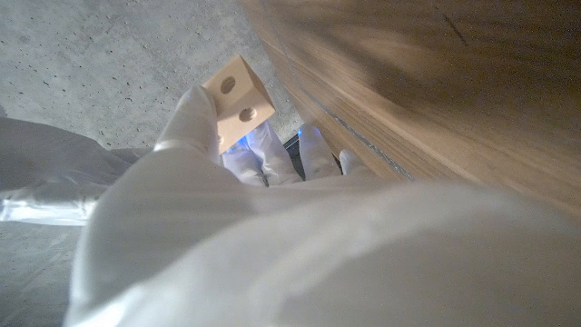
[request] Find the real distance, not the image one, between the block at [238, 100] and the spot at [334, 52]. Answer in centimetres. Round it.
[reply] ~18cm.
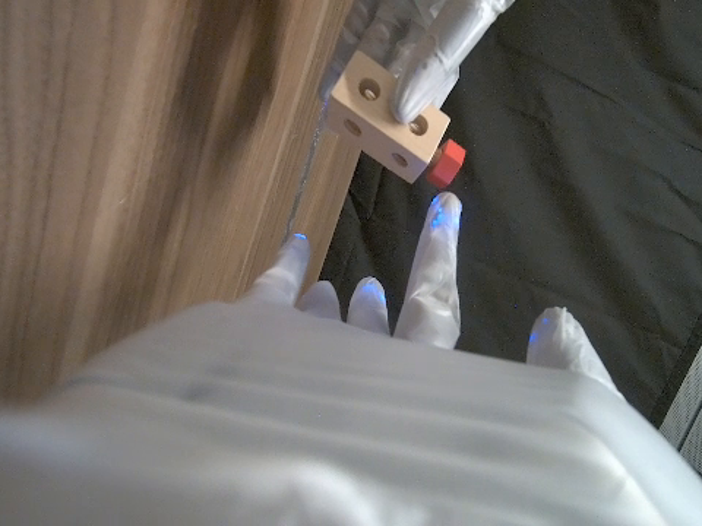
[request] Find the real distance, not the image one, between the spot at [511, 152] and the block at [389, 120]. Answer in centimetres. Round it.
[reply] ~55cm.
